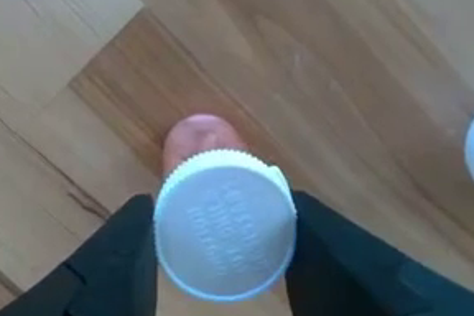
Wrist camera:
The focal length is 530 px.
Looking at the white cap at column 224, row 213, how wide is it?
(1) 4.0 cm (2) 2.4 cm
(2) 2.4 cm

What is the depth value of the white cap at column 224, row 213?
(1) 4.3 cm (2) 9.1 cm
(2) 9.1 cm

